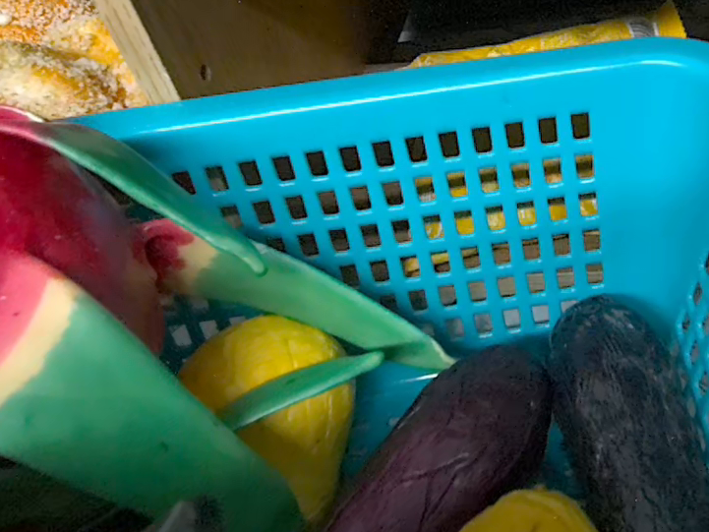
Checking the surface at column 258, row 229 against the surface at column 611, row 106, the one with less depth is the surface at column 611, row 106.
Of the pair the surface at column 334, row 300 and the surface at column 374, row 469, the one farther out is the surface at column 334, row 300.
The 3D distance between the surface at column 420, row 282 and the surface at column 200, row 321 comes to 69 millimeters.
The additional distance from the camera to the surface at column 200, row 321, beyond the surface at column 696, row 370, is 48 millimeters.
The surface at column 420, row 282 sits 238 millimeters from the camera.
